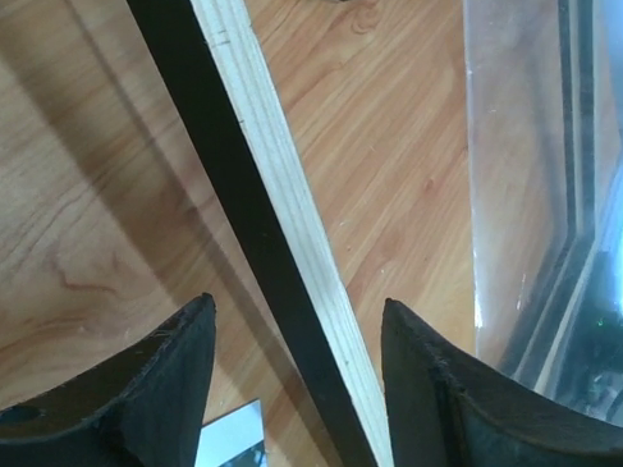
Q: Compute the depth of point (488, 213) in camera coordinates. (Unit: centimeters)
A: I'd say 37.0cm.
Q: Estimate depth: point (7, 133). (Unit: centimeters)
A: Roughly 13.7cm.
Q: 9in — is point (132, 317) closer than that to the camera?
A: Yes
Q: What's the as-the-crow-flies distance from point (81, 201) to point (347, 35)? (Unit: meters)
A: Just about 0.145m.
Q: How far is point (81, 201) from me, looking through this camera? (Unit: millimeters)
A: 152mm.
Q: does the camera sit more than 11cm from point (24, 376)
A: Yes
